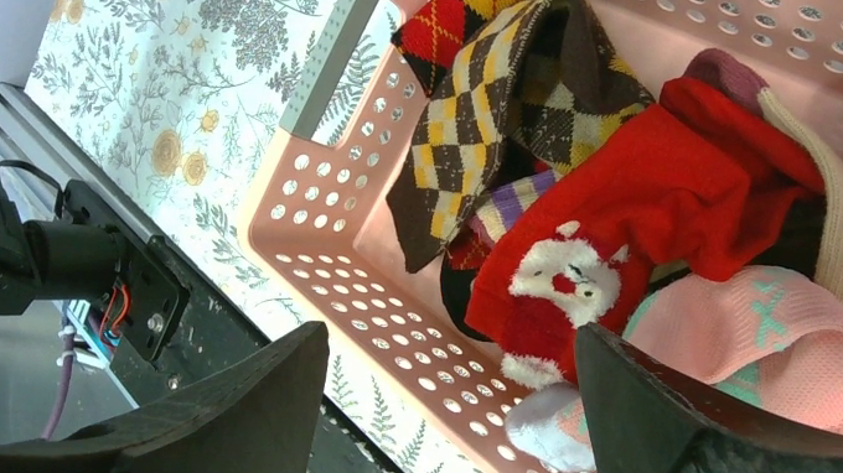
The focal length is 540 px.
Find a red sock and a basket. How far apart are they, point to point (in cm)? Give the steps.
Red sock: at (691, 182), depth ~ 20.0 cm
Basket: at (829, 26), depth ~ 18.8 cm
Gap in the image plane ~ 7.0 cm
Depth gap = 20.0 - 18.8 = 1.2 cm
Total distance = sqrt(gap in the image plane**2 + depth gap**2) = sqrt(7.0**2 + 1.2**2) = 7.1 cm
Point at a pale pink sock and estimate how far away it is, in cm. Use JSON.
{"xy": [756, 333], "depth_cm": 17.0}
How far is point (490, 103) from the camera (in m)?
0.222
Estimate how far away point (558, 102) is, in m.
0.245
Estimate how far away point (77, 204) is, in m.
0.482
